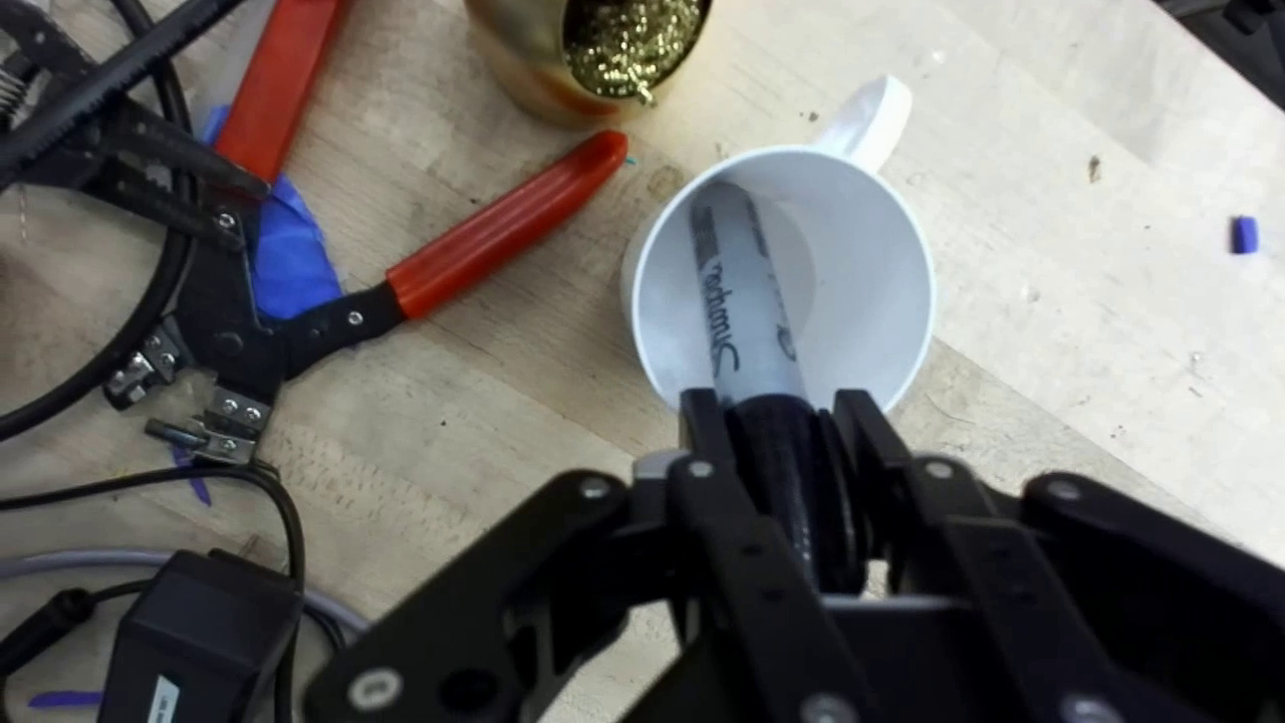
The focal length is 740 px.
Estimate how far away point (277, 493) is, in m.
0.228
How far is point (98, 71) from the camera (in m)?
0.195
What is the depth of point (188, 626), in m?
0.200
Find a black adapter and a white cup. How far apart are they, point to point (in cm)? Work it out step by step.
Black adapter: pixel (212, 619), depth ~ 20.4 cm
White cup: pixel (876, 322), depth ~ 19.4 cm
Offset in the image plane ~ 19.8 cm
Depth offset = 20.4 - 19.4 = 1.0 cm
Straight-line distance = sqrt(offset in the image plane**2 + depth offset**2) = sqrt(19.8**2 + 1.0**2) = 19.8 cm
